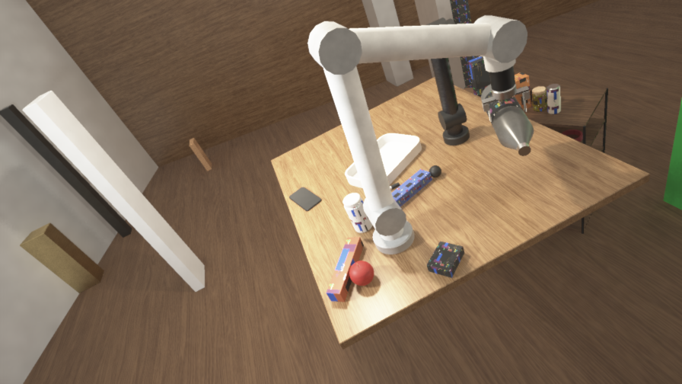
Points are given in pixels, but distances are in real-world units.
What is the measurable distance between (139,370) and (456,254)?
232.0 centimetres

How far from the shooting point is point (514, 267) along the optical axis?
2.010 metres

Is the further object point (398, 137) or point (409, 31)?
point (398, 137)

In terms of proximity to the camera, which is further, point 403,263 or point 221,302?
point 221,302

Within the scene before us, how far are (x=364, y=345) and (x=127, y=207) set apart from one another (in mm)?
1638

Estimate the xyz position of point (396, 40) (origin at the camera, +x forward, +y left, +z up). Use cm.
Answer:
(83.1, -12.3, 33.1)

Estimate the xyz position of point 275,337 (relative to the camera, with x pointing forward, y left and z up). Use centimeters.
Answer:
(222.3, 38.6, -85.1)

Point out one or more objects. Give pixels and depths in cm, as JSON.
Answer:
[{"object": "box", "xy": [445, 259], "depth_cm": 101.3}, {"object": "phone", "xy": [305, 199], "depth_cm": 150.9}]

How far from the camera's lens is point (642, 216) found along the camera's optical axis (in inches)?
77.49

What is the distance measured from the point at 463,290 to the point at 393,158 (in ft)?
3.070

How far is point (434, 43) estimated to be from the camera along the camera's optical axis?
0.856 m

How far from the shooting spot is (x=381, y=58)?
84.8 centimetres

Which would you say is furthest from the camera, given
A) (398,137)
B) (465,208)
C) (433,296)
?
(398,137)

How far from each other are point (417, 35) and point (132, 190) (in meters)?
2.238

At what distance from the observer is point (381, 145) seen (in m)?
1.613

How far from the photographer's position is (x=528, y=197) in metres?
1.112

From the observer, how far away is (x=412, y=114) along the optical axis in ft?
5.694

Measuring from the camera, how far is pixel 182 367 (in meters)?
2.299
